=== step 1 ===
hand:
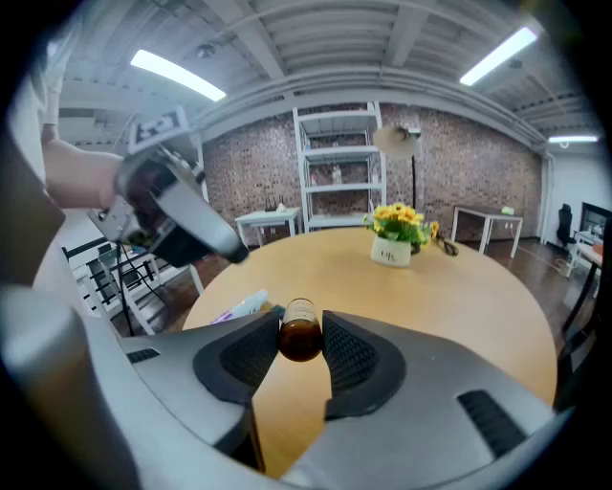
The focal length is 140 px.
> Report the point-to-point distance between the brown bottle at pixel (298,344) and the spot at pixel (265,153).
2.78 m
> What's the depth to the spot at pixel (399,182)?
1.95 m
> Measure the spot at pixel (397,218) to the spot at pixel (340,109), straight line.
2.50 m
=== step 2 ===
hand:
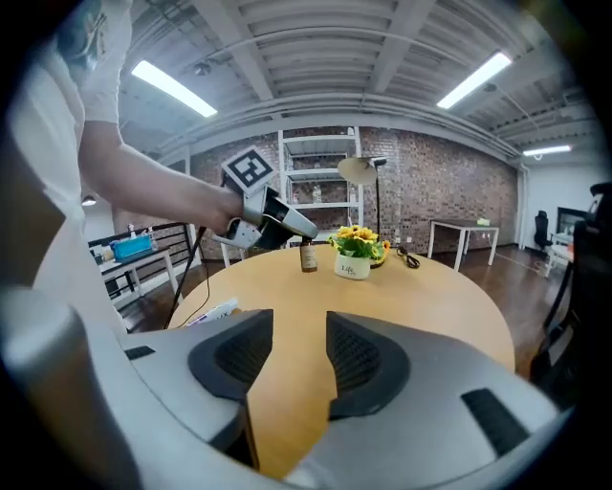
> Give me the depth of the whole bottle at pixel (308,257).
0.27 m
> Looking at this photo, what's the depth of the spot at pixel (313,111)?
2.02 m
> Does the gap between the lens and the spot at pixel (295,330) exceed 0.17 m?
yes
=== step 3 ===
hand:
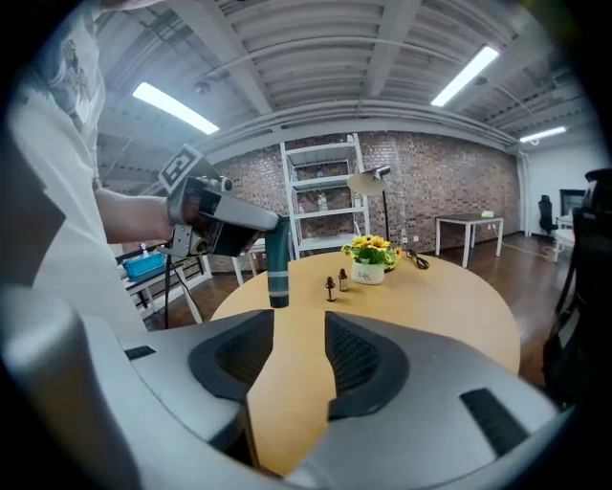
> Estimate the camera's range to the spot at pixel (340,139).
2.18 m
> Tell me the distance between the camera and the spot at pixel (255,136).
2.35 m
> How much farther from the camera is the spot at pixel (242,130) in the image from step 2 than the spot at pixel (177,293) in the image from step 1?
0.68 m
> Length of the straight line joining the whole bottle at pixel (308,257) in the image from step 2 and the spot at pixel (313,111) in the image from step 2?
2.88 m
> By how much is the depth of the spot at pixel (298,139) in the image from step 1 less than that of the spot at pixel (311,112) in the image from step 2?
0.55 m
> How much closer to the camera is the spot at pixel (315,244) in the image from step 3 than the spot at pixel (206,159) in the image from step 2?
0.41 m
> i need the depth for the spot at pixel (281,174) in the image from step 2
1.71 m
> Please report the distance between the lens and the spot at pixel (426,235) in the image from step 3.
2.22 m
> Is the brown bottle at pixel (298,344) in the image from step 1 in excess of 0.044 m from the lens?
yes
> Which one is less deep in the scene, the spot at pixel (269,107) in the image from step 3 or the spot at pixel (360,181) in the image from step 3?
the spot at pixel (360,181) in the image from step 3
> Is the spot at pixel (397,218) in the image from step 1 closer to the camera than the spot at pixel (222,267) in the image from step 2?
yes
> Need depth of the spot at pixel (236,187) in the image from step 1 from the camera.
2.58 m
